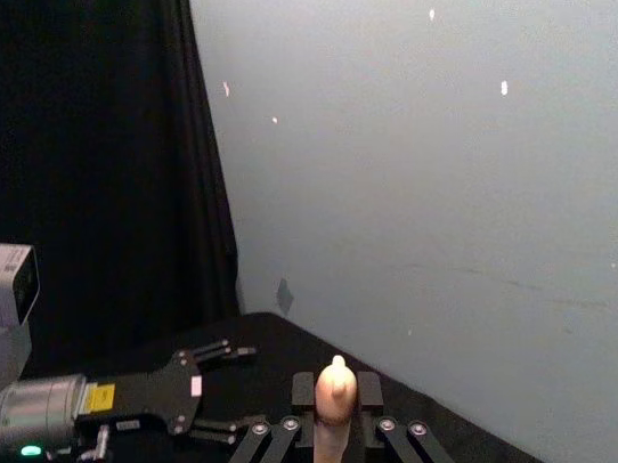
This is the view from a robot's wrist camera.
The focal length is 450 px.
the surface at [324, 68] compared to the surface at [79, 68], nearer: The surface at [324, 68]
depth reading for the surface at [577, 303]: 38 cm
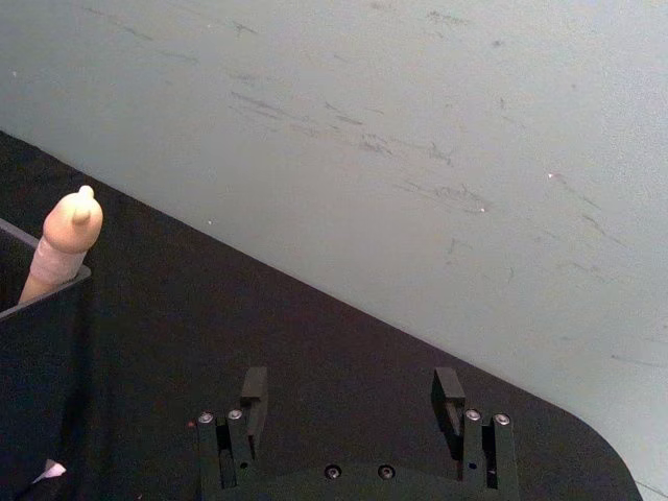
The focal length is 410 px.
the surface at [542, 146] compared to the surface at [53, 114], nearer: The surface at [542, 146]
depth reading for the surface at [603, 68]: 32 cm
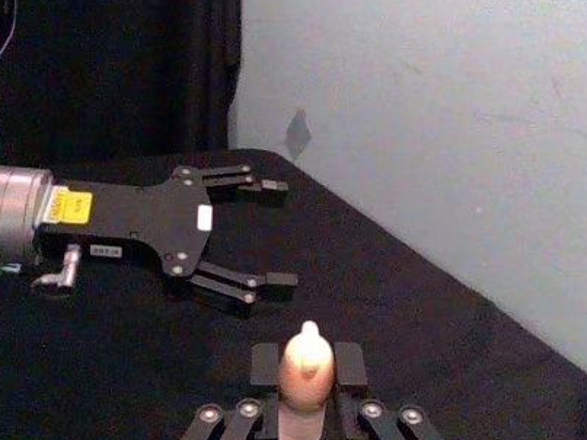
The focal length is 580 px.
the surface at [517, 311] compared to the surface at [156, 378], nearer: The surface at [156, 378]
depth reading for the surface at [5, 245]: 31 cm
